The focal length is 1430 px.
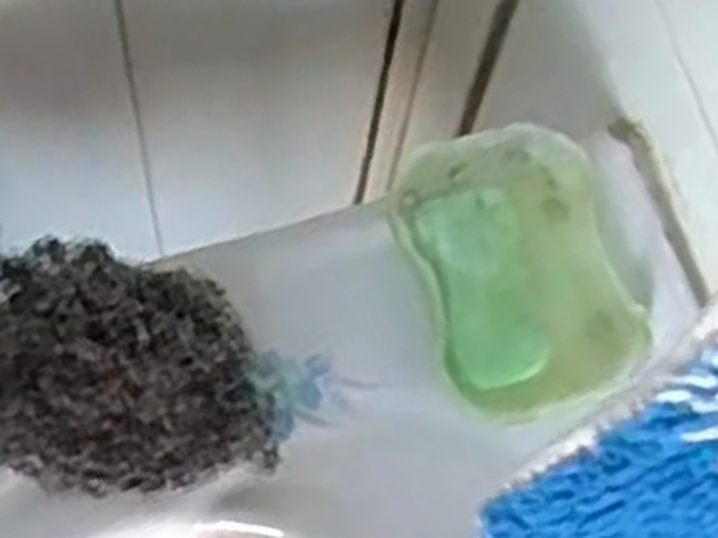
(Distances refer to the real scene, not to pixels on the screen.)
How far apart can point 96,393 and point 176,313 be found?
4.0cm

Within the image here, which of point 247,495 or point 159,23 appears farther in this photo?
point 159,23

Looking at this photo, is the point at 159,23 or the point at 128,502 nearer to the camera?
the point at 128,502

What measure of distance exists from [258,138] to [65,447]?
362 mm

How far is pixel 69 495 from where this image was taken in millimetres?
496

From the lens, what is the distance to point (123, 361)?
18.93 inches

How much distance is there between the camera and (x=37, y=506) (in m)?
0.496

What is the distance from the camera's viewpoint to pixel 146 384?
0.480m

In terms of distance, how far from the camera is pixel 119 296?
49.0 centimetres

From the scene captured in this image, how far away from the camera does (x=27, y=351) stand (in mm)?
485

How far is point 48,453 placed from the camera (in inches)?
18.97

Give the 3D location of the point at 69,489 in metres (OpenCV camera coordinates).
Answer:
(-0.102, 0.078, 0.496)

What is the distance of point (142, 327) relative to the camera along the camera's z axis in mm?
488

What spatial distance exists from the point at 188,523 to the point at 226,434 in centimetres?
3.7

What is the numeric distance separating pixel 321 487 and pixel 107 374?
9.0 centimetres

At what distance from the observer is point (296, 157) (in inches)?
32.55

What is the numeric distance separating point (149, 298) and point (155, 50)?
0.258 meters

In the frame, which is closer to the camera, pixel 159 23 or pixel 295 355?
pixel 295 355

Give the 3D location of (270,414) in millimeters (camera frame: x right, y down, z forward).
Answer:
(-32, 52, 508)

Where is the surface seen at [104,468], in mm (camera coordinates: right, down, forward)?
(-87, 68, 482)

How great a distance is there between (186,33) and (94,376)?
28.0 cm
